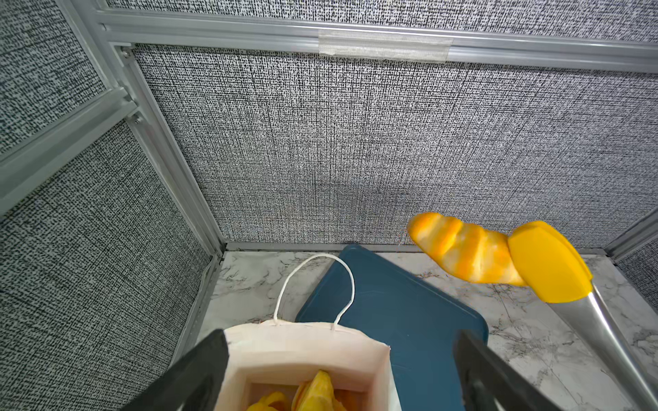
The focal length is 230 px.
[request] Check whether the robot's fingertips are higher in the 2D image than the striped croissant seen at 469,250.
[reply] No.
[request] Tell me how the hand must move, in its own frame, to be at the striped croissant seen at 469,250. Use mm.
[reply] right 133, down 48, forward 121
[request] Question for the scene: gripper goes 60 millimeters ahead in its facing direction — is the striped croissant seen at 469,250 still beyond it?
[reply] Yes.
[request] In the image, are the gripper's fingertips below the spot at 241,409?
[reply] No.
